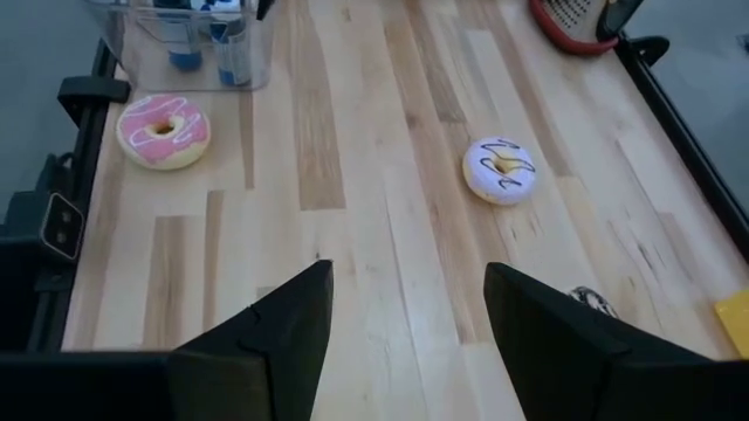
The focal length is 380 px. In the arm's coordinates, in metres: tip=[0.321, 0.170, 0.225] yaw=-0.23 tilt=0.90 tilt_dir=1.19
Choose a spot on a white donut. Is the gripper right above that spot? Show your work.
White donut: pixel (497, 164)
Going straight down, the gripper lands at: (335, 377)
Error right in the picture ≈ 0.171 m
Error up in the picture ≈ 0.225 m
Picture right, in the arm's axes = (cos(yaw), sin(yaw)) = (cos(-0.23), sin(-0.23)) = (0.974, -0.228)
Picture up, in the arm's axes = (-sin(yaw), cos(yaw)) = (0.228, 0.974)
Move = error right × picture right + error up × picture up = 0.171 × (0.974, -0.228) + 0.225 × (0.228, 0.974) = (0.218, 0.180) m
Target = tip + move = (0.321, 0.170) + (0.218, 0.180) = (0.539, 0.350) m
Length of the move = √(0.218² + 0.180²) = 0.283 m
Lined up (within 0.02 m)? 0.283 ≥ 0.02, so no
